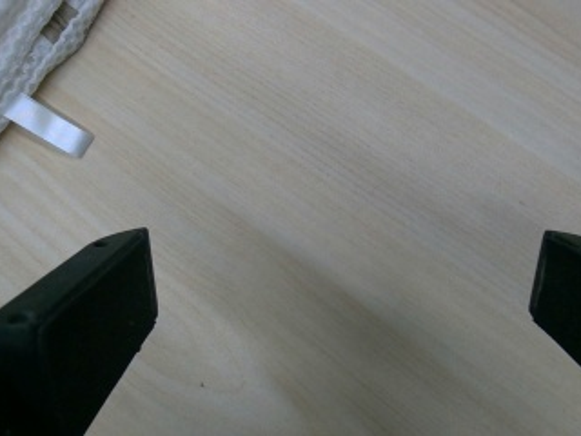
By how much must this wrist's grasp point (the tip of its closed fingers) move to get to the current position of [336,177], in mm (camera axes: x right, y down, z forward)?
(3, -22, 33)

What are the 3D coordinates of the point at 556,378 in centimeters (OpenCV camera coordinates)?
(9.0, 5.4, 12.8)

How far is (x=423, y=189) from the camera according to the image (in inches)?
5.57

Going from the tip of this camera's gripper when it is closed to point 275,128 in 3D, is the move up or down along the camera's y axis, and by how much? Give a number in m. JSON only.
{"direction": "up", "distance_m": 0.041}

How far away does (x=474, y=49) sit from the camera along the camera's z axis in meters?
0.147

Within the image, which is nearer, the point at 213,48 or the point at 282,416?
the point at 282,416

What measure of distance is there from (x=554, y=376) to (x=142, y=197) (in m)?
0.159

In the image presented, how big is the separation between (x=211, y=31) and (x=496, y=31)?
0.111 metres

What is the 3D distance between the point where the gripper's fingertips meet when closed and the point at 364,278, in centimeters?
3.4

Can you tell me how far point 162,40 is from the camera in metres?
0.160

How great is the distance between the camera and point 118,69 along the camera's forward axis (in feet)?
0.526

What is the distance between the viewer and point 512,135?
0.462 feet

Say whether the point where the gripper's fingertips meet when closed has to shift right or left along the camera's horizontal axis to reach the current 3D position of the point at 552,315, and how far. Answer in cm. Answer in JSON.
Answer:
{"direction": "right", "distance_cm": 4.2}

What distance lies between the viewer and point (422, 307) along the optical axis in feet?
0.445

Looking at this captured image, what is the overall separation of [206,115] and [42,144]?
66 mm

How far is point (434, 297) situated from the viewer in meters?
0.136

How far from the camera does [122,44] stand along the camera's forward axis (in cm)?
16.2

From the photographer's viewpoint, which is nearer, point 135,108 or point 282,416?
point 282,416

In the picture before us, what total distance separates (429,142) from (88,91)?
5.31 inches

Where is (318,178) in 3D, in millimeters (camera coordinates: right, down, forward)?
(11, -14, 146)

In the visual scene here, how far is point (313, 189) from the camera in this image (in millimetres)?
146

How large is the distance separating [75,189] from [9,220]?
0.092 feet

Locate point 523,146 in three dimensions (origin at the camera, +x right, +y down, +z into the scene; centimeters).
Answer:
(8.5, -2.6, 14.0)
